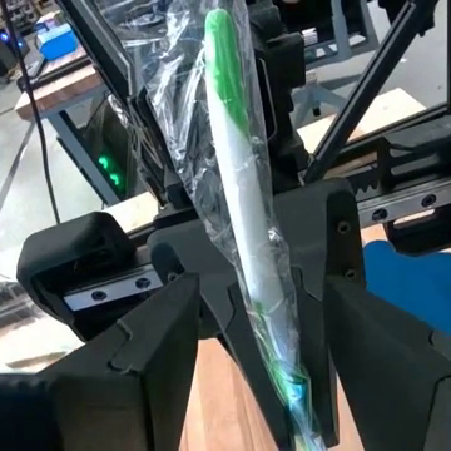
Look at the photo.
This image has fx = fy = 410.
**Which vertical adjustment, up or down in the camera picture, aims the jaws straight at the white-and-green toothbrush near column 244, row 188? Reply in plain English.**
To point right at the white-and-green toothbrush near column 244, row 188, the image-frame shift for the gripper is up.

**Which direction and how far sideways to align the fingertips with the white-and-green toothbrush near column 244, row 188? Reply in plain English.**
Centering the tool tip on the white-and-green toothbrush near column 244, row 188 calls for a sideways translation of 0.6 cm to the left.

